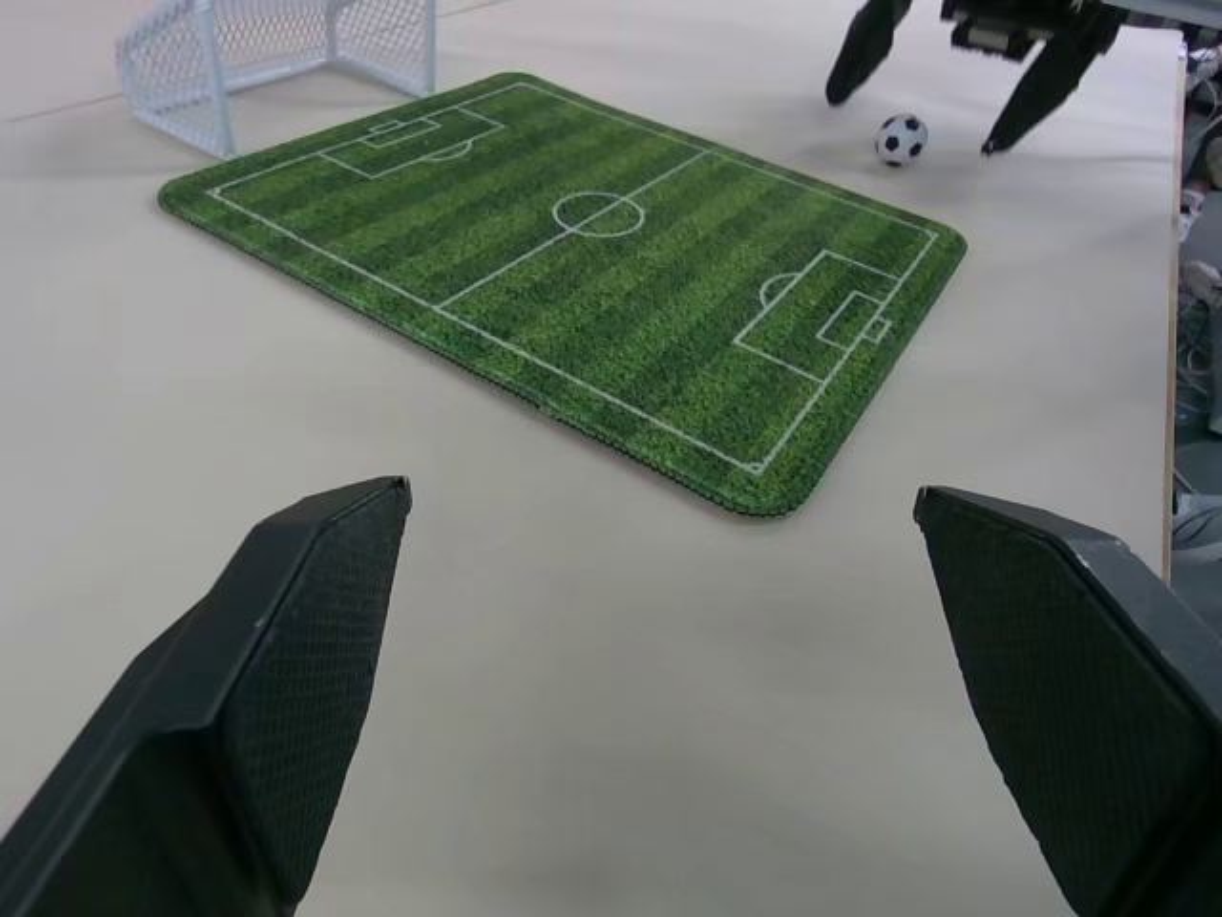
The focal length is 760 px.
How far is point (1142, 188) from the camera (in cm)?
35.9
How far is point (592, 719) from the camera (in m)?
0.13
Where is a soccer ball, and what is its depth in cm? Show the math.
Pixel: (902, 138)
Edges: (881, 159), (918, 121)
Span in the image = sqrt((918 - 881)**2 + (159 - 121)**2) = 53 px
Actual span ~ 2.3 cm
Distance = focal length * actual span / span in the image = 760 * 2.3 / 53 = 33.0 cm
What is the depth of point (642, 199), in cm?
28.4
